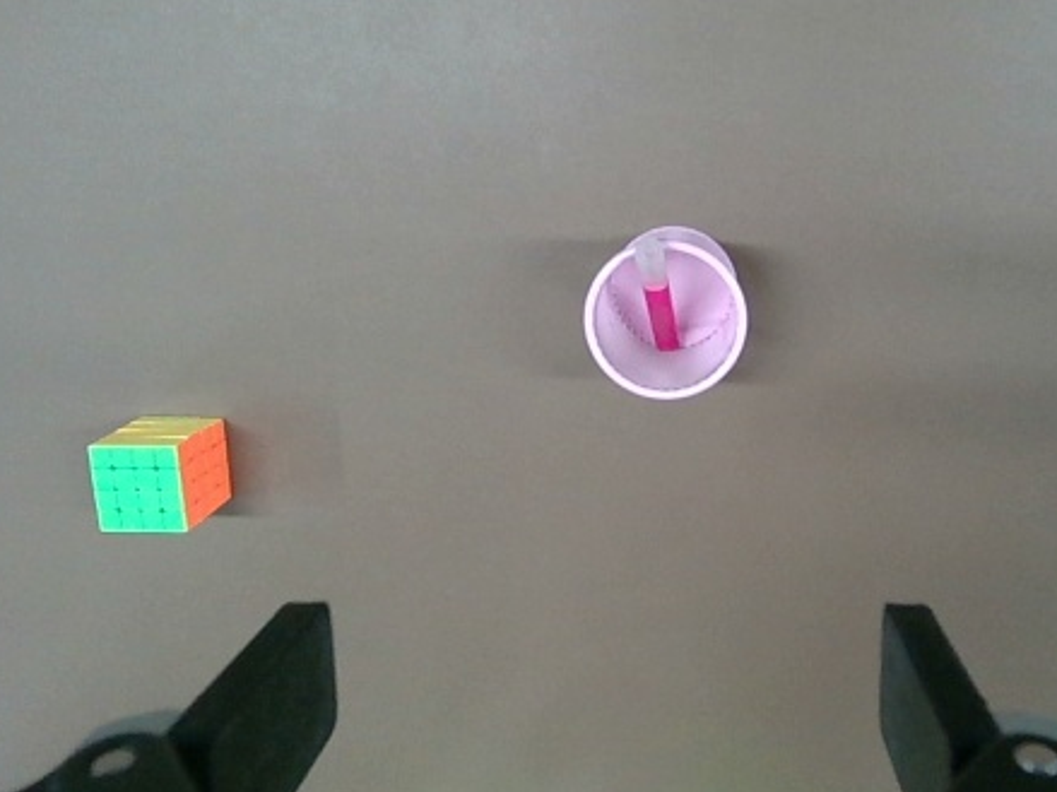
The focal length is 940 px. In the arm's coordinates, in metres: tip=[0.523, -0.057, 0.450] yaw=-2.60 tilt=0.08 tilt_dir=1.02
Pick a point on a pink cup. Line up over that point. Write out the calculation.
Pink cup: at (711, 362)
Spot straight below the gripper: (700, 324)
Error right in the image ≈ 0.008 m
Error up in the image ≈ -0.015 m
Image right, in the arm's axes = (cos(yaw), sin(yaw)) = (cos(-2.60), sin(-2.60)) = (-0.857, -0.516)
Image up, in the arm's axes = (-sin(yaw), cos(yaw)) = (0.516, -0.857)
Move = error right × image right + error up × image up = 0.008 × (-0.857, -0.516) + (-0.015) × (0.516, -0.857) = (-0.015, 0.009) m
Target = tip + move = (0.523, -0.057) + (-0.015, 0.009) = (0.508, -0.048) m
Distance to move = √((-0.015)² + 0.009²) = 0.017 m
Already lined up (within 0.02 m)? 0.017 < 0.02, so yes
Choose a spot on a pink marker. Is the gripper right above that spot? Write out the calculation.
Pink marker: at (651, 253)
Spot straight below the gripper: (700, 324)
Error right in the image ≈ -0.021 m
Error up in the image ≈ 0.050 m
Image right, in the arm's axes = (cos(yaw), sin(yaw)) = (cos(-2.60), sin(-2.60)) = (-0.857, -0.516)
Image up, in the arm's axes = (-sin(yaw), cos(yaw)) = (0.516, -0.857)
Move = error right × image right + error up × image up = -0.021 × (-0.857, -0.516) + 0.050 × (0.516, -0.857) = (0.044, -0.032) m
Target = tip + move = (0.523, -0.057) + (0.044, -0.032) = (0.567, -0.089) m
Distance to move = √(0.044² + (-0.032)²) = 0.054 m
Lined up (within 0.02 m)? 0.054 ≥ 0.02, so no
